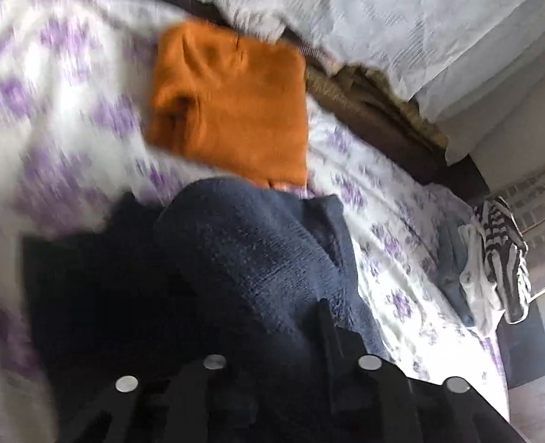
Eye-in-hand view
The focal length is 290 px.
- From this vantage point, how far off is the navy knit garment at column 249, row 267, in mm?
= 111
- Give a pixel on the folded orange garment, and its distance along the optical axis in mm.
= column 235, row 108, 250 mm
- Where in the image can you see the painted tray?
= Not in frame
